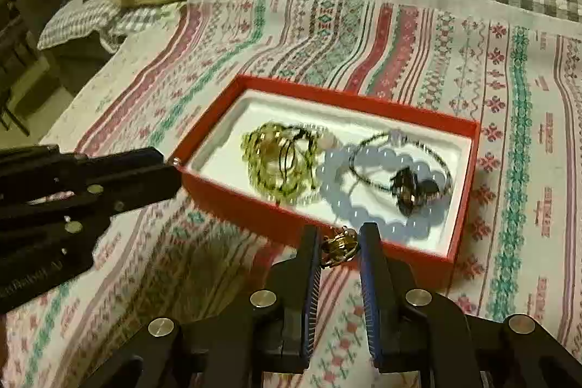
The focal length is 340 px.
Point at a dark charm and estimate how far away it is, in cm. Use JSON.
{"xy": [410, 193], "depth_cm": 17.5}
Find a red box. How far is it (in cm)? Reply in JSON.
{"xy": [277, 223], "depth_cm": 18.4}
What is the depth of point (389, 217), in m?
0.181
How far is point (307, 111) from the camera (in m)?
0.234
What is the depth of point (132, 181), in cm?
13.2
